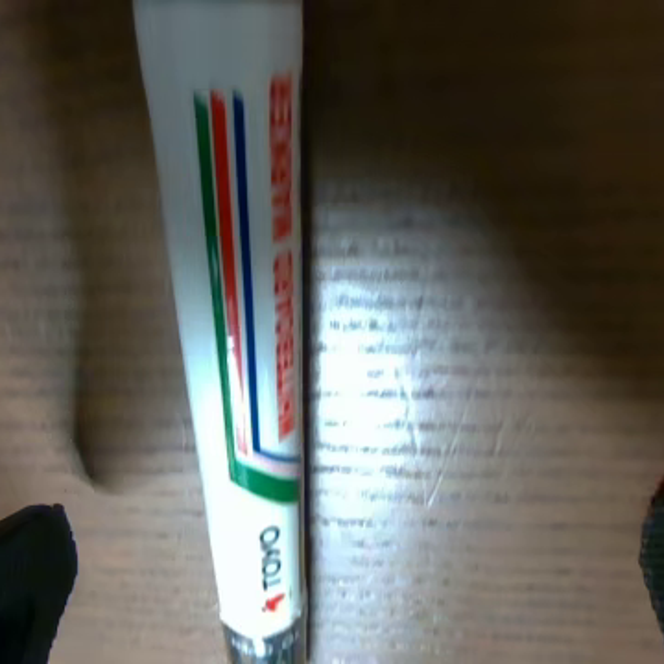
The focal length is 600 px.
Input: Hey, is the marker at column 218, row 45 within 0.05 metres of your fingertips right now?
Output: No.
